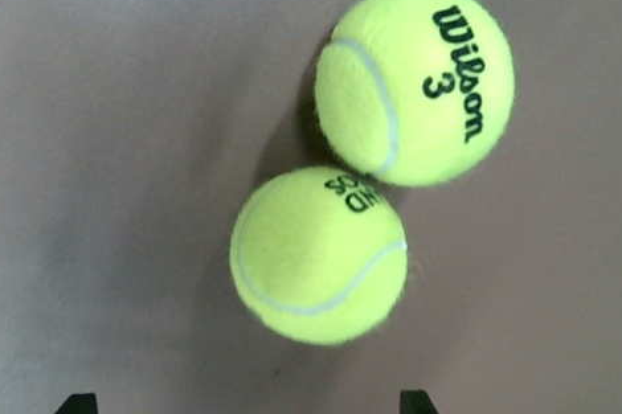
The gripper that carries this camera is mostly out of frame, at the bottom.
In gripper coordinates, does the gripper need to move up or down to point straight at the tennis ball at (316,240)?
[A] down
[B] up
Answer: [B] up
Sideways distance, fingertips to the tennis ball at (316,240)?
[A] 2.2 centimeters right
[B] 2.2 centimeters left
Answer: [A] 2.2 centimeters right
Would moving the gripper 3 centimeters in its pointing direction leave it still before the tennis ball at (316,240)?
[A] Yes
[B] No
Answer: [B] No
